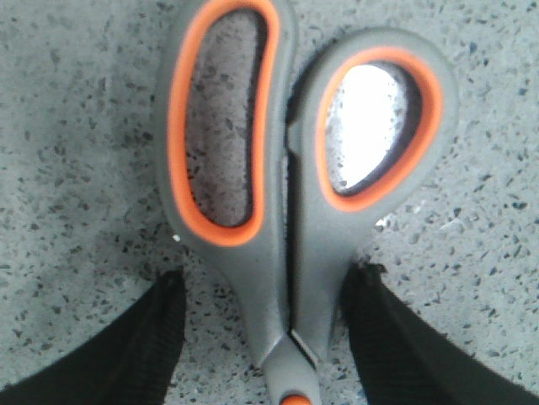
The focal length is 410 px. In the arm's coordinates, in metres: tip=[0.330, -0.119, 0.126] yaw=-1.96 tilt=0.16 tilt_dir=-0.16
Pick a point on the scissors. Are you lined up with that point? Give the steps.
Scissors: at (289, 326)
Where the gripper would land: (269, 296)
Error right in the picture ≈ 0.006 m
Error up in the picture ≈ -0.010 m
Picture right, in the arm's axes = (cos(yaw), sin(yaw)) = (cos(-1.96), sin(-1.96)) = (-0.379, -0.925)
Picture up, in the arm's axes = (-sin(yaw), cos(yaw)) = (0.925, -0.379)
Move = error right × picture right + error up × picture up = 0.006 × (-0.379, -0.925) + (-0.010) × (0.925, -0.379) = (-0.012, -0.002) m
Goal = tip + move = (0.330, -0.119) + (-0.012, -0.002) = (0.318, -0.121) m
Distance to move = √((-0.012)² + (-0.002)²) = 0.012 m
Lined up (within 0.02 m)? 0.012 < 0.02, so yes
